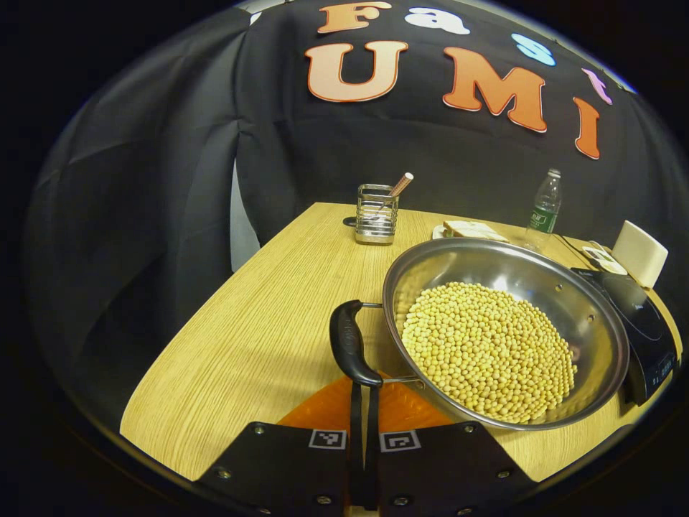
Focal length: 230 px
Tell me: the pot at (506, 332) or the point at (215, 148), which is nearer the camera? The pot at (506, 332)
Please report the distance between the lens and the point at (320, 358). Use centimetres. 18.8 centimeters
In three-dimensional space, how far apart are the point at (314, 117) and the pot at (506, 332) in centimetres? 73.7 centimeters
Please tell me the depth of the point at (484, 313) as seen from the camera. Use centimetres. 22.5 centimeters
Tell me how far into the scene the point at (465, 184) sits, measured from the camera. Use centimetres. 56.2 centimeters
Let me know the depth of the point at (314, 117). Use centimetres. 55.8 centimeters
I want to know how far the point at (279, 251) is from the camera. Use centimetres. 37.1 centimeters
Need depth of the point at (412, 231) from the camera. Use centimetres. 46.4 centimeters
